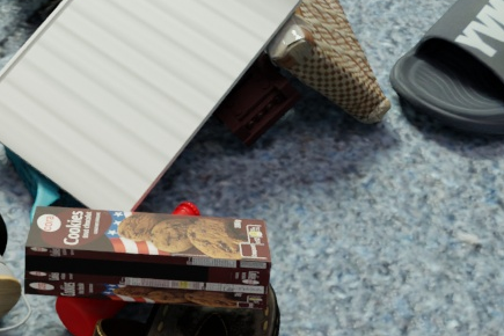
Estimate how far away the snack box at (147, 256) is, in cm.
63.4
